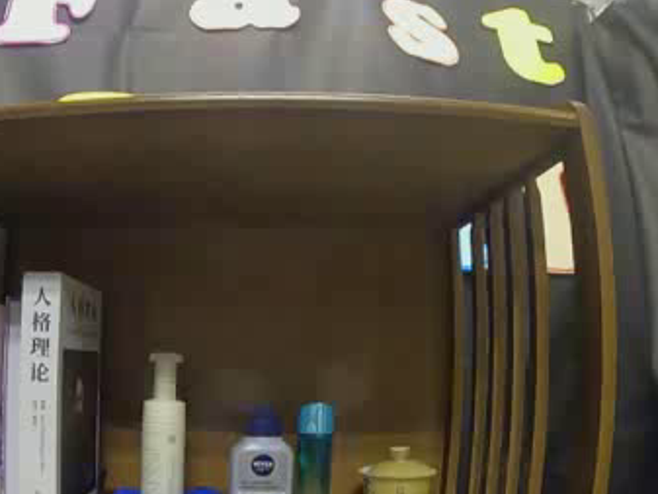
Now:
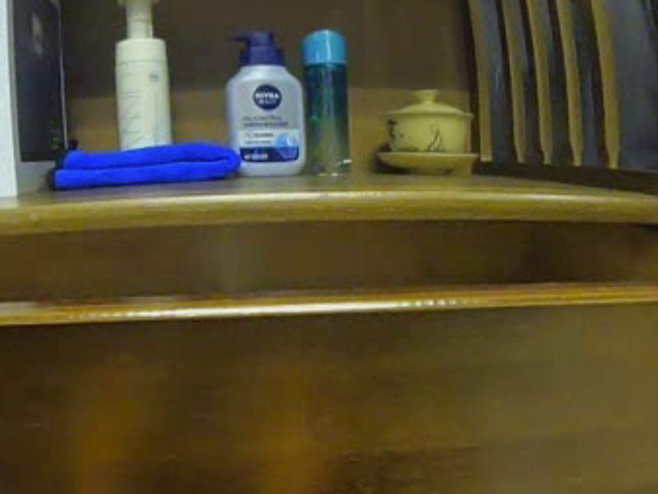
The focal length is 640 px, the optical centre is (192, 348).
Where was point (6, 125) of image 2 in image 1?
[52, 487]
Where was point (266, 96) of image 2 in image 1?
[262, 464]
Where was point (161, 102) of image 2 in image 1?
[176, 461]
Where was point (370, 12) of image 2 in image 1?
[370, 339]
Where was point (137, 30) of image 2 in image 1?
[162, 392]
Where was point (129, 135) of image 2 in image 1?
[149, 486]
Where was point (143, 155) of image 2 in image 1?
out of view
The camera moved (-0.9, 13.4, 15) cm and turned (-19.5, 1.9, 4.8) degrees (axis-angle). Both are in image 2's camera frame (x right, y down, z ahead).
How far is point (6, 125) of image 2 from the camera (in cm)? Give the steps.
Match in image 1: (52, 487)
Lens distortion: too large to triangulate
Depth by eye: about 39.2 cm
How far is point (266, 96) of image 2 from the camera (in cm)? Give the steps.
Match in image 1: (262, 464)
Lens distortion: too large to triangulate
Depth by eye: about 46.6 cm
